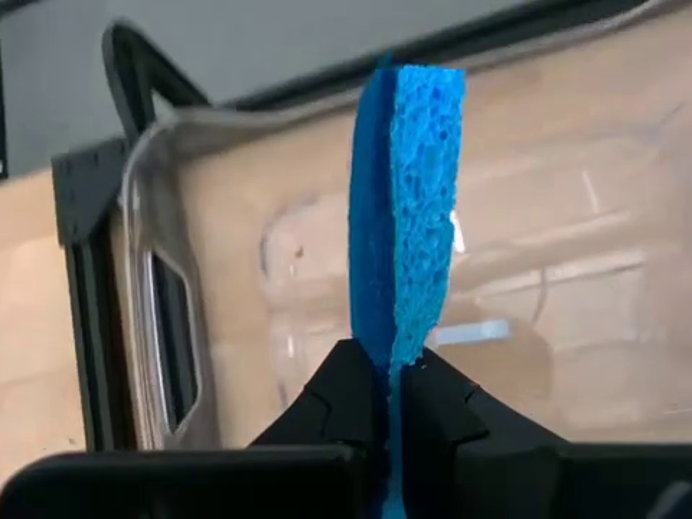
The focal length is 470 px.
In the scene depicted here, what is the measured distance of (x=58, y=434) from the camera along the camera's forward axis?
286 mm

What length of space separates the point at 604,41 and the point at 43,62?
5.526ft

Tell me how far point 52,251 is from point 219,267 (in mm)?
122

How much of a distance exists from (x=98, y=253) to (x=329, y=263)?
147mm

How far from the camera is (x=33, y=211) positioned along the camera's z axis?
0.314 m

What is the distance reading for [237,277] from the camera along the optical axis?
28.0 cm

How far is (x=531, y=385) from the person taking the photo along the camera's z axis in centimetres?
23.9

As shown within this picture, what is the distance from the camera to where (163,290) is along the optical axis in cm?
26.9

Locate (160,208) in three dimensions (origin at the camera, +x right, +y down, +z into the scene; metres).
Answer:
(-0.114, -0.031, 0.281)

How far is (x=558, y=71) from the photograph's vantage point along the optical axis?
10.17 inches

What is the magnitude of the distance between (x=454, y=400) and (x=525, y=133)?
222 mm

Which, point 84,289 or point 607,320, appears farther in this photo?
point 84,289

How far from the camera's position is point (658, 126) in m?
0.244

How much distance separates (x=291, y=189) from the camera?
28.1 centimetres

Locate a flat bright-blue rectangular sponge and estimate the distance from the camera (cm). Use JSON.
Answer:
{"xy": [405, 216], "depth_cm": 7.9}

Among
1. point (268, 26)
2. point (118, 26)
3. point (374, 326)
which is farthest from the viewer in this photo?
point (268, 26)

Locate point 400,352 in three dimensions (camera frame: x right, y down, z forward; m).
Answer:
(0.010, 0.018, 0.089)

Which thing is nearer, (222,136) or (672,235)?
(672,235)
